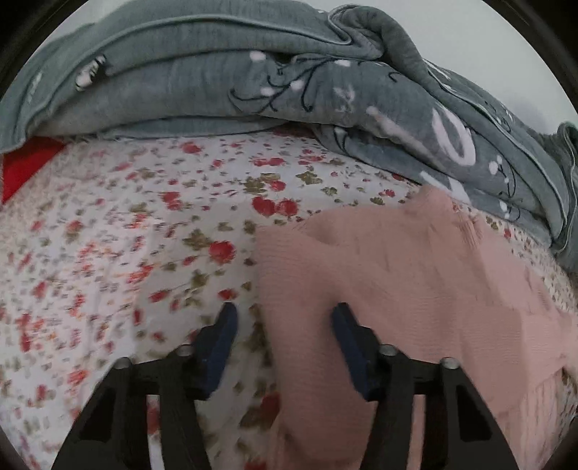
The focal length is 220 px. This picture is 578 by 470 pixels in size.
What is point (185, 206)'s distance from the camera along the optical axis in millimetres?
178

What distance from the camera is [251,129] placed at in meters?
0.279

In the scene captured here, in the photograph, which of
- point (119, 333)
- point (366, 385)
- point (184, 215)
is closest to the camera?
point (366, 385)

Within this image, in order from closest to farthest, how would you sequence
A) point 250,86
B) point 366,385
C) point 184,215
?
point 366,385
point 184,215
point 250,86

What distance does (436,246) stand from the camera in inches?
6.44

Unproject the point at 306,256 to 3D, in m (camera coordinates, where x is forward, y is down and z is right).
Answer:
(0.125, 0.003, 0.012)

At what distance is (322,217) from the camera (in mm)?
173

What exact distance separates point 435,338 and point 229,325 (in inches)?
4.96

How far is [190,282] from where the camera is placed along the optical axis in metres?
0.131

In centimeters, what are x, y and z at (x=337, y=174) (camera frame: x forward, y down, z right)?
(23.3, -8.5, 5.9)

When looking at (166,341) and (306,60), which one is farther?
(306,60)

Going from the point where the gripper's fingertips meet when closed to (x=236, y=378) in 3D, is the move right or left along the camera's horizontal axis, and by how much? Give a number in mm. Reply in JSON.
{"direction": "left", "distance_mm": 26}

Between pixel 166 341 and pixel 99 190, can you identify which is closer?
pixel 166 341

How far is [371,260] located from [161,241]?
0.499 ft

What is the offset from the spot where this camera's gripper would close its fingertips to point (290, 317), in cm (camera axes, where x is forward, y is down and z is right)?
(-2.4, -0.2, 0.3)

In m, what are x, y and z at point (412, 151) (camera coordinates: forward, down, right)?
(0.229, -0.128, 0.163)

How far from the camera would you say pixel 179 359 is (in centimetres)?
6.7

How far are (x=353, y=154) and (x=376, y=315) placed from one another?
0.216 meters

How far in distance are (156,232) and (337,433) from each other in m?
0.176

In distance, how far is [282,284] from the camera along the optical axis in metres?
0.116

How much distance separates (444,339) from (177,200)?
0.791 feet

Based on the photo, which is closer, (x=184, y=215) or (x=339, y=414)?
(x=339, y=414)

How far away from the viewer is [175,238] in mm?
151

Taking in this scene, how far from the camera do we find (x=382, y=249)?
155 mm

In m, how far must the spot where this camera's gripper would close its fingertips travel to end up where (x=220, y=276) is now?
0.047

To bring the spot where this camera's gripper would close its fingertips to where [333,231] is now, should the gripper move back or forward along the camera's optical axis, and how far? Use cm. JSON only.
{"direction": "forward", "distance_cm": 3.0}

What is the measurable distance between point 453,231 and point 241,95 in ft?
0.908
